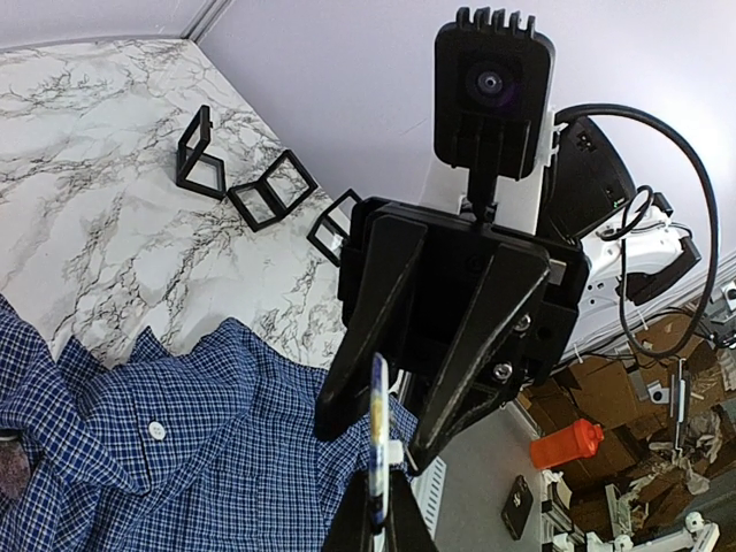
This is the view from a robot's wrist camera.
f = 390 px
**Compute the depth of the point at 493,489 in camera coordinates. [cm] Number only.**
60.7

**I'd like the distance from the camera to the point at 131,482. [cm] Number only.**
16.7

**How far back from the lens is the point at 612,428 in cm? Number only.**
231.4

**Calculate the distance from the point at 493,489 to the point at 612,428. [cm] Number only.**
236.9

